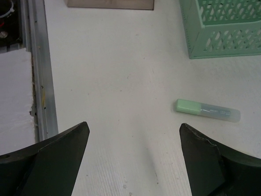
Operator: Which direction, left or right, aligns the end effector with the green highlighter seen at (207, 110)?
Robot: Right
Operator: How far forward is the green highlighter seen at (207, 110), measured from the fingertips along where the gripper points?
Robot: Approx. 11.2 cm
